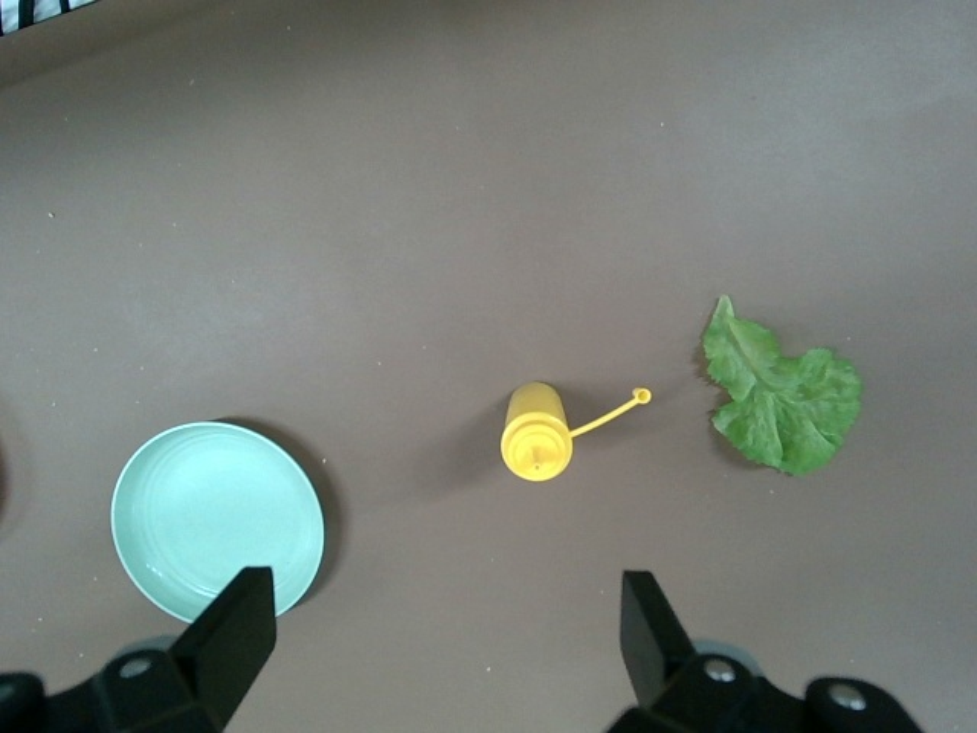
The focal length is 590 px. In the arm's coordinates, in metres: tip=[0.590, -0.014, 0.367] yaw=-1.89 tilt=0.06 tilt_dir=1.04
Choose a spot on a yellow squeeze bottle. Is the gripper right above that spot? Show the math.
Yellow squeeze bottle: at (538, 439)
Where the gripper would land: (502, 393)
Error right in the image ≈ 0.028 m
Error up in the image ≈ -0.009 m
Image right, in the arm's axes = (cos(yaw), sin(yaw)) = (cos(-1.89), sin(-1.89)) = (-0.314, -0.949)
Image up, in the arm's axes = (-sin(yaw), cos(yaw)) = (0.949, -0.314)
Move = error right × image right + error up × image up = 0.028 × (-0.314, -0.949) + (-0.009) × (0.949, -0.314) = (-0.017, -0.024) m
Target = tip + move = (0.590, -0.014) + (-0.017, -0.024) = (0.573, -0.038) m
Distance to move = √((-0.017)² + (-0.024)²) = 0.029 m
Lined up (within 0.02 m)? 0.029 ≥ 0.02, so no
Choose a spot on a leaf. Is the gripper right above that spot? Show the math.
Leaf: at (791, 411)
Where the gripper would land: (502, 393)
Error right in the image ≈ 0.251 m
Error up in the image ≈ -0.018 m
Image right, in the arm's axes = (cos(yaw), sin(yaw)) = (cos(-1.89), sin(-1.89)) = (-0.314, -0.949)
Image up, in the arm's axes = (-sin(yaw), cos(yaw)) = (0.949, -0.314)
Move = error right × image right + error up × image up = 0.251 × (-0.314, -0.949) + (-0.018) × (0.949, -0.314) = (-0.096, -0.233) m
Target = tip + move = (0.590, -0.014) + (-0.096, -0.233) = (0.494, -0.247) m
Distance to move = √((-0.096)² + (-0.233)²) = 0.252 m
Lined up (within 0.02 m)? 0.252 ≥ 0.02, so no
